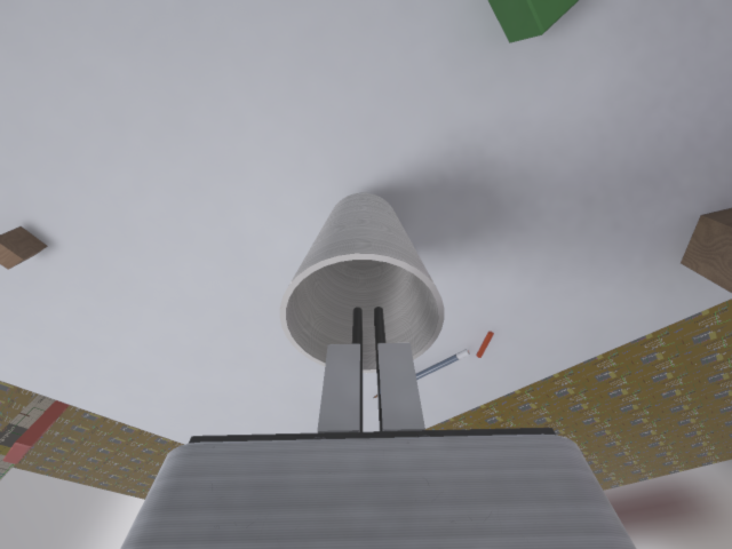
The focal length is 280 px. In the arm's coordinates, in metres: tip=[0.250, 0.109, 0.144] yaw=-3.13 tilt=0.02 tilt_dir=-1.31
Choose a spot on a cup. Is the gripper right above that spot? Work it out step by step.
Cup: at (361, 285)
Where the gripper would land: (366, 236)
Error right in the picture ≈ -0.005 m
Error up in the picture ≈ -0.023 m
Picture right, in the arm's axes = (cos(yaw), sin(yaw)) = (cos(-3.13), sin(-3.13)) = (-1.000, -0.012)
Picture up, in the arm's axes = (-sin(yaw), cos(yaw)) = (0.012, -1.000)
Move = error right × picture right + error up × picture up = -0.005 × (-1.000, -0.012) + (-0.023) × (0.012, -1.000) = (0.005, 0.023) m
Goal = tip + move = (0.250, 0.109) + (0.005, 0.023) = (0.255, 0.132) m
Distance to move = √(0.005² + 0.023²) = 0.024 m
Lined up (within 0.02 m)? 0.024 ≥ 0.02, so no
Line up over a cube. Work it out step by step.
Cube: at (18, 247)
Where the gripper would land: (366, 236)
Error right in the picture ≈ -0.286 m
Error up in the picture ≈ 0.003 m
Picture right, in the arm's axes = (cos(yaw), sin(yaw)) = (cos(-3.13), sin(-3.13)) = (-1.000, -0.012)
Picture up, in the arm's axes = (-sin(yaw), cos(yaw)) = (0.012, -1.000)
Move = error right × picture right + error up × picture up = -0.286 × (-1.000, -0.012) + 0.003 × (0.012, -1.000) = (0.286, 0.000) m
Goal = tip + move = (0.250, 0.109) + (0.286, 0.000) = (0.536, 0.109) m
Distance to move = √(0.286² + 0.000²) = 0.286 m
Lined up before moving (within 0.02 m)? 0.286 ≥ 0.02, so no
